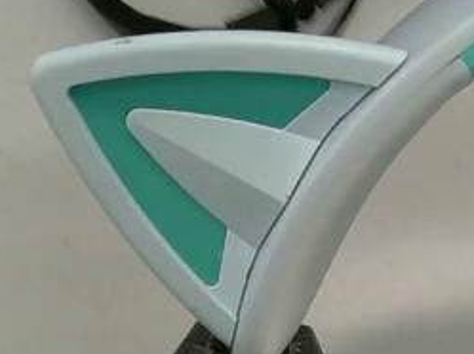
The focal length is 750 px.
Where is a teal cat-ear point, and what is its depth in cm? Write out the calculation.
Position in the image: (187, 155)
Endpoints: (70, 49), (293, 185)
Apparent span = sqrt((293 - 70)**2 + (185 - 49)**2) = 261 px
Actual span ~ 3.7 cm
Depth = focal length * actual span / apparent span = 750 * 3.7 / 261 = 10.6 cm
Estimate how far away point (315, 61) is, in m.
0.103
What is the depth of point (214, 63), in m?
0.105
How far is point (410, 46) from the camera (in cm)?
10.3
